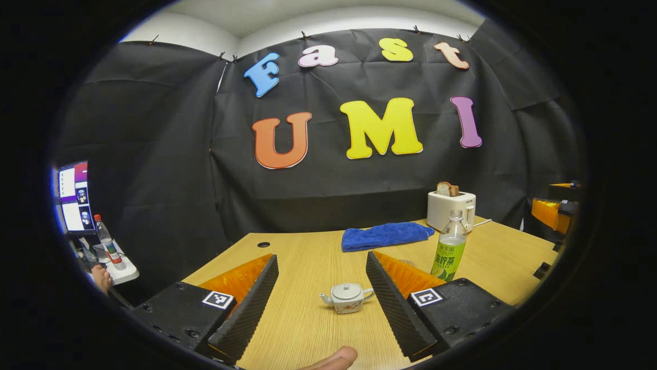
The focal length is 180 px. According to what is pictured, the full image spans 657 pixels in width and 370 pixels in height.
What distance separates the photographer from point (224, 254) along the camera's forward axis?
48.8 centimetres

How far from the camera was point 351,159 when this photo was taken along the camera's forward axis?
2.372 ft

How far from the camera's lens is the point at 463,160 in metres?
0.627

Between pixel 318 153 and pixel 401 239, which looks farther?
pixel 318 153

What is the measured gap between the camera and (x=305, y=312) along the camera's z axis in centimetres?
24.7

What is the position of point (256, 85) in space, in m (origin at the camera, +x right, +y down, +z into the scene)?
(-0.420, -0.671, 0.820)

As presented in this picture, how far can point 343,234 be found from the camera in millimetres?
622

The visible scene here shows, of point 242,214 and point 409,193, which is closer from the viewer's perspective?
point 409,193

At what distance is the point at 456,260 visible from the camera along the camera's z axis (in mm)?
225

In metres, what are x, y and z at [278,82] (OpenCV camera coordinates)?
(-0.273, -0.652, 0.800)

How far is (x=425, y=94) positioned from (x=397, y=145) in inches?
13.99

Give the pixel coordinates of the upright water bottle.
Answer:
(449, 247)

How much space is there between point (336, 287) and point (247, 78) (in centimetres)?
121.9

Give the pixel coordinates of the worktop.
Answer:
[309, 323]

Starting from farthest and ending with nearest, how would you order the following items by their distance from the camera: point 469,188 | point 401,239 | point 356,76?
point 356,76 > point 469,188 > point 401,239

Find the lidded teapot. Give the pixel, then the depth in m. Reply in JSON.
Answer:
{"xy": [347, 298], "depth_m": 0.224}

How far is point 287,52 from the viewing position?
794 millimetres

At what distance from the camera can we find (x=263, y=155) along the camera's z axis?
2.543ft

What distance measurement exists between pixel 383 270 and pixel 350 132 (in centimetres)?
70.1

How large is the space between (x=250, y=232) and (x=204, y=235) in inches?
9.49
